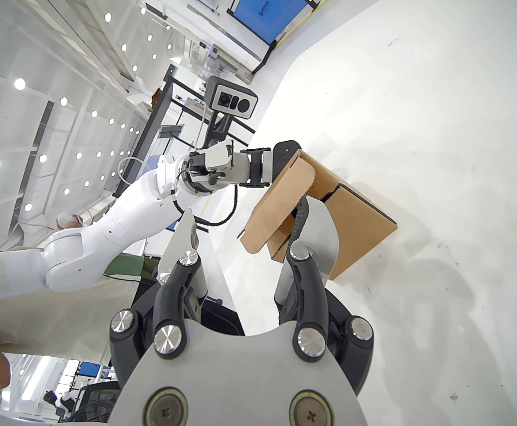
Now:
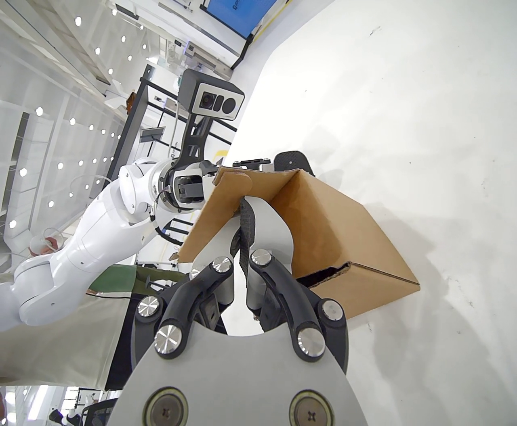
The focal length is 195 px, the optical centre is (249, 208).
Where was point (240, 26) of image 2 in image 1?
[265, 32]
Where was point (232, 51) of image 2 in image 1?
[255, 55]
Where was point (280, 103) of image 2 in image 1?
[301, 104]
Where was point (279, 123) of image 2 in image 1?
[298, 122]
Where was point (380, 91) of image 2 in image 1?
[393, 96]
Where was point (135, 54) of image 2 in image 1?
[160, 53]
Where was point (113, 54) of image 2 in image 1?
[138, 52]
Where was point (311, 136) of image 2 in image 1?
[327, 134]
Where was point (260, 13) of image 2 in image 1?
[284, 21]
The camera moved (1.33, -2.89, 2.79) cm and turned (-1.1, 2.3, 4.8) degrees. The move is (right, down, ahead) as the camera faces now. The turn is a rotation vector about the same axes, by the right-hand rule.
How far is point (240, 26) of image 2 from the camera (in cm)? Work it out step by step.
In image 1: (265, 32)
Lens distortion: too large to triangulate
Depth ≈ 288.6 cm
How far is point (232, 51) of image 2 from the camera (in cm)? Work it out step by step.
In image 1: (255, 55)
Lens distortion: too large to triangulate
Depth ≈ 311.0 cm
